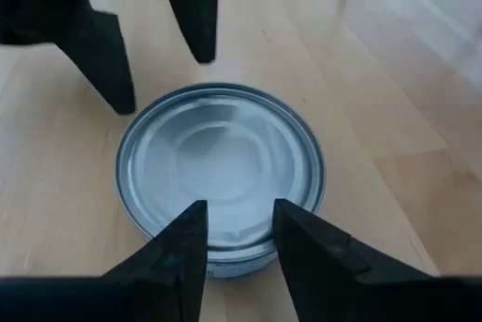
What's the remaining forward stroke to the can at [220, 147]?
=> 3.6 cm.
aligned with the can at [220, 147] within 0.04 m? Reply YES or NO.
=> YES.
